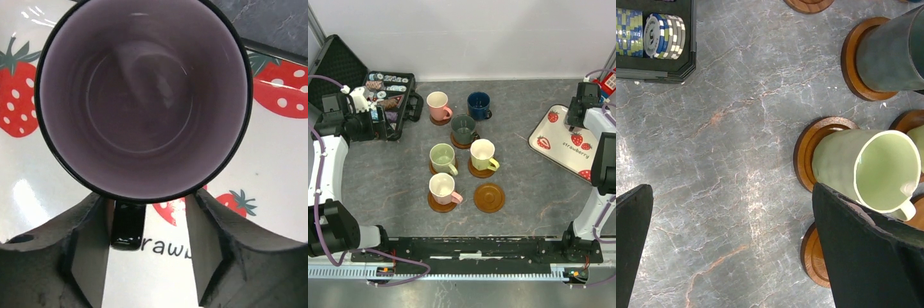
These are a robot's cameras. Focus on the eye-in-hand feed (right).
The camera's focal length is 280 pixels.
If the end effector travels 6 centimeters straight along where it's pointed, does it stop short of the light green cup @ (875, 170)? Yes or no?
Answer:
Yes
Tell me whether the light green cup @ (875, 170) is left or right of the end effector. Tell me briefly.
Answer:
Should be right.
